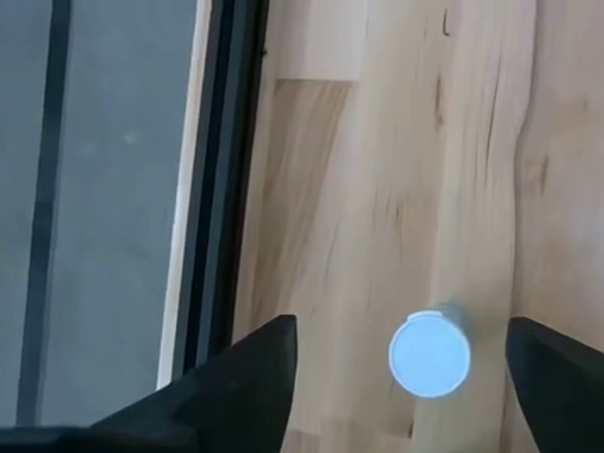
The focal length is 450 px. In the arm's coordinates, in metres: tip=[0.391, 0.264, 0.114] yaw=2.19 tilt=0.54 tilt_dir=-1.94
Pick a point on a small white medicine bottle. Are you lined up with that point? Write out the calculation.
Small white medicine bottle: pixel (429, 355)
Going straight down, the gripper lands at: (430, 326)
Gap right in the image ~ -0.001 m
Gap up in the image ~ -0.009 m
Image right, in the arm's axes = (cos(yaw), sin(yaw)) = (cos(2.19), sin(2.19)) = (-0.580, 0.814)
Image up, in the arm's axes = (-sin(yaw), cos(yaw)) = (-0.814, -0.580)
Move = gap right * image right + gap up * image up = -0.001 * (-0.580, 0.814) + (-0.009) * (-0.814, -0.580) = (0.008, 0.004) m
Goal = tip + move = (0.391, 0.264) + (0.008, 0.004) = (0.399, 0.268) m
Distance to move = sqrt(0.008**2 + 0.004**2) = 0.009 m
Lined up (within 0.02 m)? 0.009 < 0.02, so yes
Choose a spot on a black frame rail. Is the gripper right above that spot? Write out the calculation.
Black frame rail: pixel (227, 167)
Going straight down, the gripper lands at: (430, 326)
Gap right in the image ~ -0.097 m
Gap up in the image ~ 0.069 m
Image right, in the arm's axes = (cos(yaw), sin(yaw)) = (cos(2.19), sin(2.19)) = (-0.580, 0.814)
Image up, in the arm's axes = (-sin(yaw), cos(yaw)) = (-0.814, -0.580)
Move = gap right * image right + gap up * image up = -0.097 * (-0.580, 0.814) + 0.069 * (-0.814, -0.580) = (0.000, -0.119) m
Goal = tip + move = (0.391, 0.264) + (0.000, -0.119) = (0.391, 0.145) m
Distance to move = sqrt(0.000**2 + (-0.119)**2) = 0.119 m
Lined up (within 0.02 m)? 0.119 >= 0.02, so no
